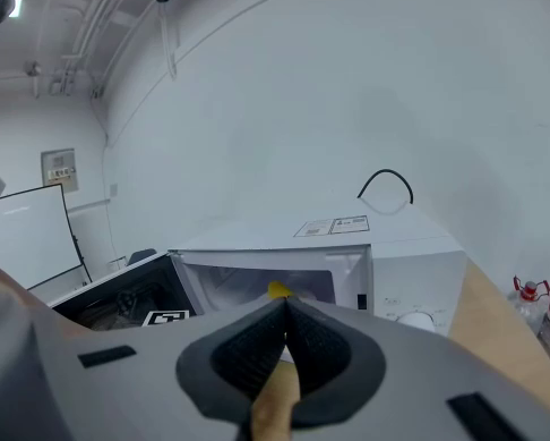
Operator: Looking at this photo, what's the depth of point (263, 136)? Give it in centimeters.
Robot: 70 centimeters
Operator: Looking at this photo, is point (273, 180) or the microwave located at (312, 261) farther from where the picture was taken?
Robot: point (273, 180)
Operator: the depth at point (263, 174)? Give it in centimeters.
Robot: 75 centimeters
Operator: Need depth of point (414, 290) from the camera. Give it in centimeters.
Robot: 11 centimeters
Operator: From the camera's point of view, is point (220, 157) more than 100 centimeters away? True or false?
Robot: false
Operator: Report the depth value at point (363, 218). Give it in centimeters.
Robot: 21 centimeters
